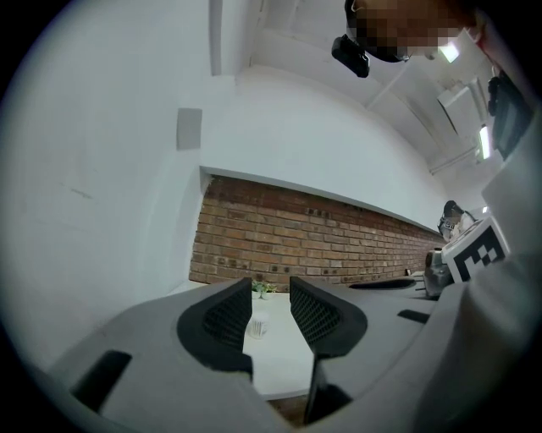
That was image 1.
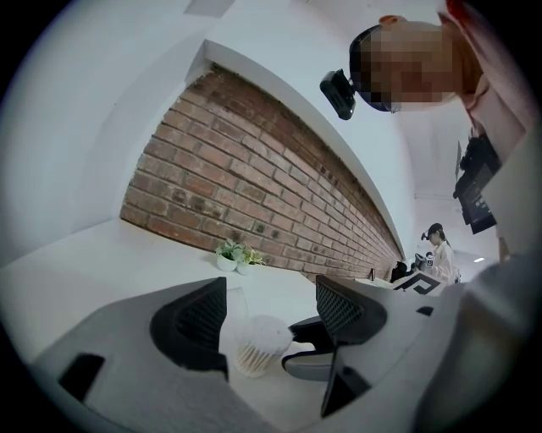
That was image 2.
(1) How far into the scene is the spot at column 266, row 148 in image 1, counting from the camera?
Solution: 741 millimetres
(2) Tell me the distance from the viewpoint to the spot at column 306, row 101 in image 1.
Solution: 958 millimetres
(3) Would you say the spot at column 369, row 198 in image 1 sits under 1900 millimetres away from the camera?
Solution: yes
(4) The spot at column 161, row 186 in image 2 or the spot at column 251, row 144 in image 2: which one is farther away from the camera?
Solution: the spot at column 251, row 144 in image 2
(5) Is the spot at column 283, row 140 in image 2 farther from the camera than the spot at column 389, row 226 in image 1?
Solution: no
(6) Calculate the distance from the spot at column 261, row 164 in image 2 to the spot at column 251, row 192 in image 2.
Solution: 121 millimetres
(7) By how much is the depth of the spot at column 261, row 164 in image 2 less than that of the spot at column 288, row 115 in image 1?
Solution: 363 millimetres
